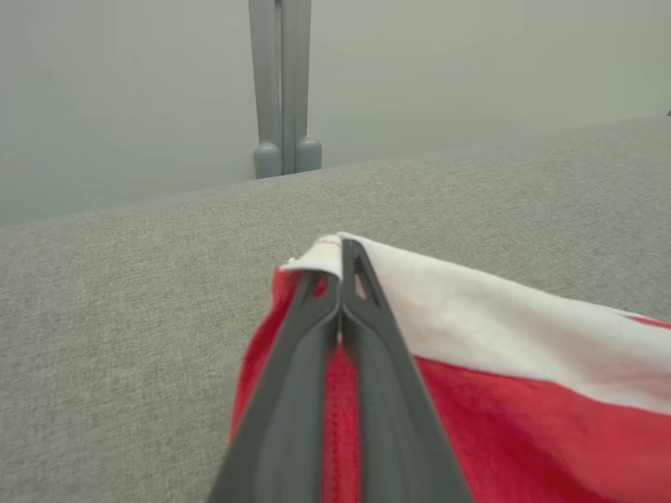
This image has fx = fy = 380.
The camera depth at the spot at pixel (312, 95) is 524 millimetres.
The camera depth at the spot at pixel (41, 486) is 121 millimetres.
The camera depth at the spot at pixel (474, 32) is 547 millimetres.
The camera depth at the spot at pixel (312, 201) is 250 millimetres.
